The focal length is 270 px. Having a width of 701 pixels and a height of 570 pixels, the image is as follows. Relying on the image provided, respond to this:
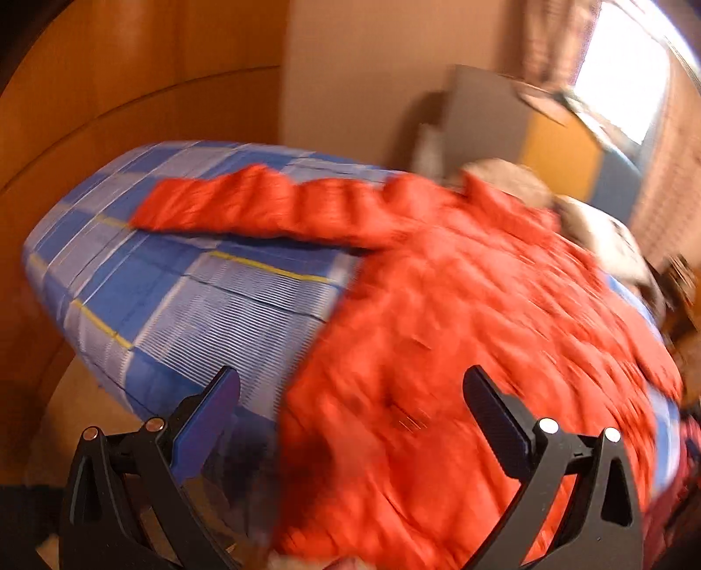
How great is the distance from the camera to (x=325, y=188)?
1.158ft

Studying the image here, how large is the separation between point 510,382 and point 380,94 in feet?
4.981

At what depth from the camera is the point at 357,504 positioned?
0.127 metres

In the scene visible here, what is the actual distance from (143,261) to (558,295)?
0.590 meters

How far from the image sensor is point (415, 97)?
113.1 cm

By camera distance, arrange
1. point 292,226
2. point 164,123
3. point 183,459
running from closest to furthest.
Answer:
point 183,459, point 292,226, point 164,123

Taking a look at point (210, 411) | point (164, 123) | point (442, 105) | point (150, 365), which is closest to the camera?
point (210, 411)

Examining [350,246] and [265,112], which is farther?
[265,112]

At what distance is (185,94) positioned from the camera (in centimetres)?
69.6

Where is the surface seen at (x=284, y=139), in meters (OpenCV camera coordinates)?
(-0.433, -1.036, 1.587)

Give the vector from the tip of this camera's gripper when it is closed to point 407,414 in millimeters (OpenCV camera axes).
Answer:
(45, 57, 56)

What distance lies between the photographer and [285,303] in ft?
0.890

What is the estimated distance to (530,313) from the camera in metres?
0.278

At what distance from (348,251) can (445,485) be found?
26.9 cm

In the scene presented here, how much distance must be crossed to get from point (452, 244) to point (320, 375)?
25.2 cm

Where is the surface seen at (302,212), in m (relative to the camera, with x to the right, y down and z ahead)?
(-0.056, -0.097, 0.314)

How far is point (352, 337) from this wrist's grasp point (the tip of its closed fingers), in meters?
0.089

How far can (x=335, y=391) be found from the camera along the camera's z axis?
0.184 m

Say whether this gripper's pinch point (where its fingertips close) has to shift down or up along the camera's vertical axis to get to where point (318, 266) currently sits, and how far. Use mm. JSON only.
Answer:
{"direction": "up", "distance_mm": 65}

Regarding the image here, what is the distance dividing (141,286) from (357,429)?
0.294 m

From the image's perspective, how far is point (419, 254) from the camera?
0.308 metres

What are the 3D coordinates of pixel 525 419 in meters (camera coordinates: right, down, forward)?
(0.060, 0.043, 0.070)

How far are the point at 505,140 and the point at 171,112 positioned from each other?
1.345m

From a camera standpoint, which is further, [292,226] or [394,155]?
[394,155]

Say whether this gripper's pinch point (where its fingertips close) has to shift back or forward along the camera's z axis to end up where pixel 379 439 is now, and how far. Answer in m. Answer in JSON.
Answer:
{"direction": "forward", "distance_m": 0.039}

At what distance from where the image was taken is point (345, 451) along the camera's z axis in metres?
0.149

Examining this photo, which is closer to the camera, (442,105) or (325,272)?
(325,272)
